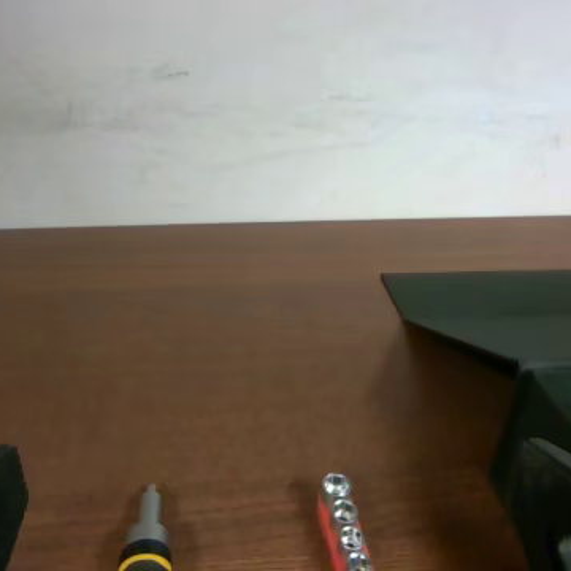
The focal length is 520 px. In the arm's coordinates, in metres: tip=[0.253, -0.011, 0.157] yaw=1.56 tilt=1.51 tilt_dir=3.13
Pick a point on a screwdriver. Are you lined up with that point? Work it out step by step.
Screwdriver: pixel (148, 530)
Going straight down, the gripper lands: below the image
Error right in the image: about -0.057 m
Error up in the image: about 0.092 m
Image right, in the arm's axes = (cos(yaw), sin(yaw)) = (cos(1.56), sin(1.56)) = (0.011, 1.000)
Image up, in the arm's axes = (-sin(yaw), cos(yaw)) = (-1.000, 0.011)
Move = error right * image right + error up * image up = -0.057 * (0.011, 1.000) + 0.092 * (-1.000, 0.011) = (-0.093, -0.056) m
Target = tip + move = (0.253, -0.011) + (-0.093, -0.056) = (0.160, -0.067) m
Length of the move = sqrt((-0.093)^2 + (-0.056)^2) = 0.109 m
Lined up (within 0.02 m)? 0.109 >= 0.02, so no
